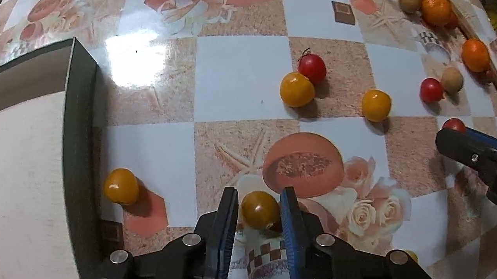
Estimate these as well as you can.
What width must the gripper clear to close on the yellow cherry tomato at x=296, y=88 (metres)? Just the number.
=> 0.022
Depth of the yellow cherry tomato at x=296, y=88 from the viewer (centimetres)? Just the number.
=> 14.0
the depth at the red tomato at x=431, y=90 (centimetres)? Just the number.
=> 15.7
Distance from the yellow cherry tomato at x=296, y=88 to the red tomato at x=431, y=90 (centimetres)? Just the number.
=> 11.9
